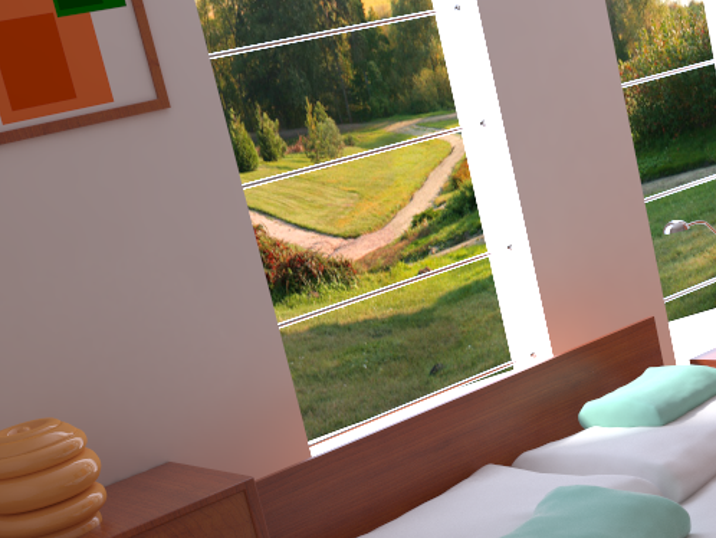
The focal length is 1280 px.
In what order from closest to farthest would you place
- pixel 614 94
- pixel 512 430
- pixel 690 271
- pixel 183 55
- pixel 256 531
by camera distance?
pixel 256 531, pixel 183 55, pixel 512 430, pixel 614 94, pixel 690 271

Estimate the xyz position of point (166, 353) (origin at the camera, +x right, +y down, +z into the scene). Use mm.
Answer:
(-465, 204, 3083)

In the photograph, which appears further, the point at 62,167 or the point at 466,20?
the point at 466,20

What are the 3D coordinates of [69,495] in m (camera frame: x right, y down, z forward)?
(-0.59, 0.46, 2.58)

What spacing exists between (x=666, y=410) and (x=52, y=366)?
59.1 inches

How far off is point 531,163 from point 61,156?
4.76 ft

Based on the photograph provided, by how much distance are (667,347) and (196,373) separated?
1696mm

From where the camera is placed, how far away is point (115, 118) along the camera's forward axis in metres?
3.03

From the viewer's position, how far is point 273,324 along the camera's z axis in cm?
326

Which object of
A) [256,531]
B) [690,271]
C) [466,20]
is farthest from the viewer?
[690,271]

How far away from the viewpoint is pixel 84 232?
9.78 ft

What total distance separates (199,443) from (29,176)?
0.76 meters

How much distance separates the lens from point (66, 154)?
9.73 ft

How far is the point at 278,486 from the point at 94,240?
718mm

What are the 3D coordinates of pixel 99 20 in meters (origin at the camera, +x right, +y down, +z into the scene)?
(-0.60, -0.57, 3.02)

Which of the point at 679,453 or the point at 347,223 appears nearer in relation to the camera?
the point at 679,453

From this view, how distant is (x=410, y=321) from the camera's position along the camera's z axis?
19.6 ft

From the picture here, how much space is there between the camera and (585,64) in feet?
12.9

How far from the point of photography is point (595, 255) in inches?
154

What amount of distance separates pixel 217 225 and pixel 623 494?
1197 mm

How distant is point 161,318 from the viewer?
308cm

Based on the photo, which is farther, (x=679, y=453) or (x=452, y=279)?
(x=452, y=279)

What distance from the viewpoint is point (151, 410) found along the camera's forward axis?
120 inches
